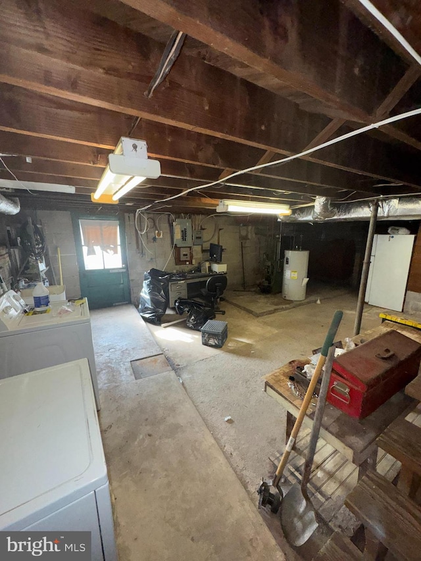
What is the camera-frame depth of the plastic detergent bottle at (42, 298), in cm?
216.8
